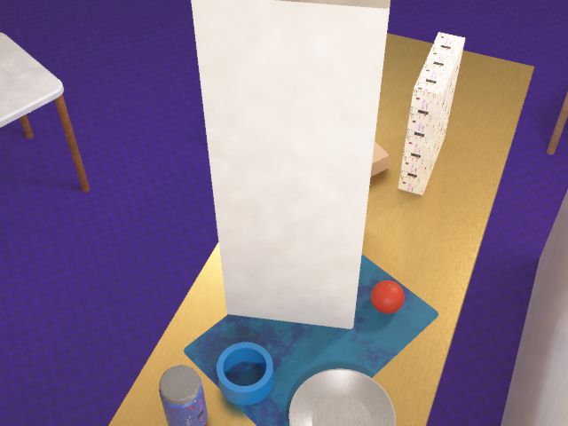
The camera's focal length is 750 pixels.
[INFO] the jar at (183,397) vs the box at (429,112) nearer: The jar.
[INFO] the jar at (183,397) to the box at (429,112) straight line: 0.72 meters.
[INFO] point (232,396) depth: 1.30 meters.
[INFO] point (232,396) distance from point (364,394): 0.23 meters.
